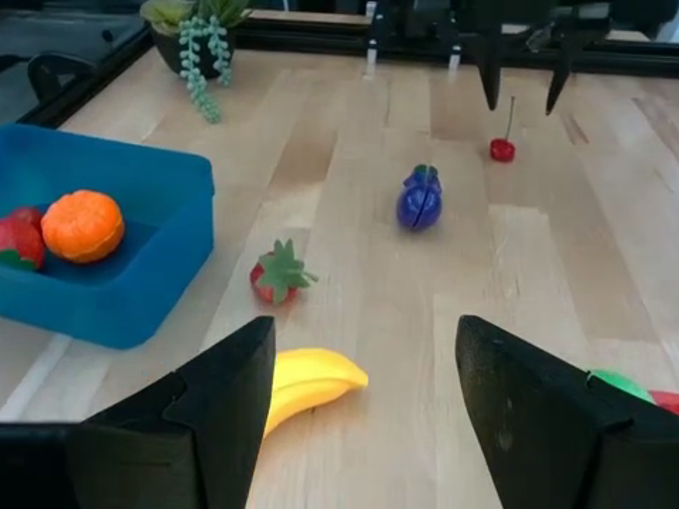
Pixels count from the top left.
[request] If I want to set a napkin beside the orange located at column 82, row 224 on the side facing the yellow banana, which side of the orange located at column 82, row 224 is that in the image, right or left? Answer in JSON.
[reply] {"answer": "right"}
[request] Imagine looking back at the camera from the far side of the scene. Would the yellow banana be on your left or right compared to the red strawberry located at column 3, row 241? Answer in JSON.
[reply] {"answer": "left"}
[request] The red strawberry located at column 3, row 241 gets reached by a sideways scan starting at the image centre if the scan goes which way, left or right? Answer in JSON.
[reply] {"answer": "left"}
